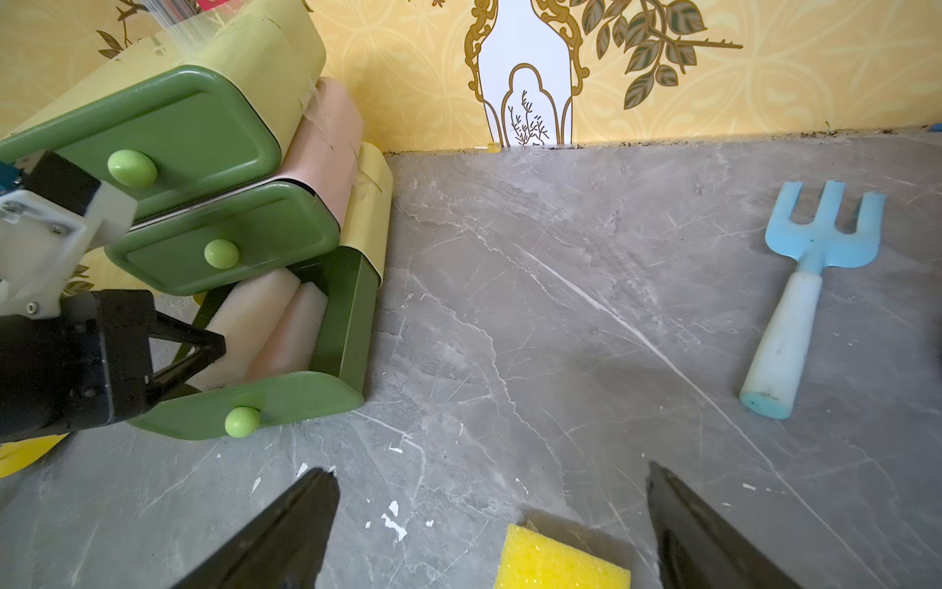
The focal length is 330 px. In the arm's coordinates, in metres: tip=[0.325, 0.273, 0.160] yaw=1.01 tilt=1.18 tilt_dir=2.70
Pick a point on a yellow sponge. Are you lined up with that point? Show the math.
Yellow sponge: pixel (561, 561)
Where the gripper would land if lowered vertically: (544, 543)
Offset right in the picture ≈ 0.008 m
Offset up in the picture ≈ -0.008 m
Picture right, in the arm's axes = (cos(yaw), sin(yaw)) = (cos(1.01), sin(1.01)) = (0.532, 0.847)
Picture up, in the arm's axes = (-sin(yaw), cos(yaw)) = (-0.847, 0.532)
Move = offset right × picture right + offset up × picture up = 0.008 × (0.532, 0.847) + (-0.008) × (-0.847, 0.532) = (0.011, 0.003) m
Target = tip + move = (0.325, 0.273) + (0.011, 0.003) = (0.336, 0.276) m
Length of the move = √(0.011² + 0.003²) = 0.011 m
Lined up (within 0.02 m)? 0.011 < 0.02, so yes
